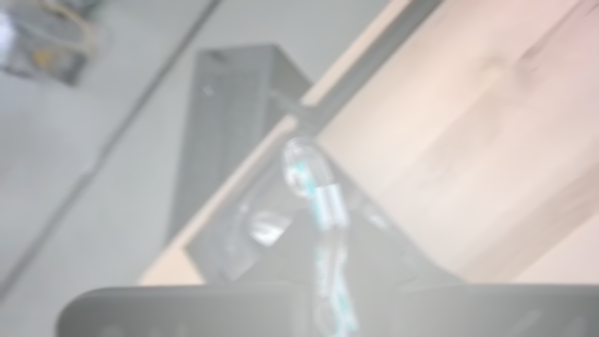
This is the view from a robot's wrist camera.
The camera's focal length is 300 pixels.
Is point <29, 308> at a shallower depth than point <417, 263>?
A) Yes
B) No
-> B
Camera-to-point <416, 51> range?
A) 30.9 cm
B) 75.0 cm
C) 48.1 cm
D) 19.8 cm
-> A
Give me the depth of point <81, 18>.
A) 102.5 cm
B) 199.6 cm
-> B
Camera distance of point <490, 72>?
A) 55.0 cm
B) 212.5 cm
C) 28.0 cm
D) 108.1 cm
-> C
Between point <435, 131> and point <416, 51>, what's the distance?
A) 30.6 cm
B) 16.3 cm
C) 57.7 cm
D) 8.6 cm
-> D
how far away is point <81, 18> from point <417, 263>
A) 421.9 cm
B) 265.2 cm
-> B
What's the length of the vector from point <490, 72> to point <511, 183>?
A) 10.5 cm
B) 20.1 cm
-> A
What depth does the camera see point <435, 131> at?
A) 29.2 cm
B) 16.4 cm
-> A
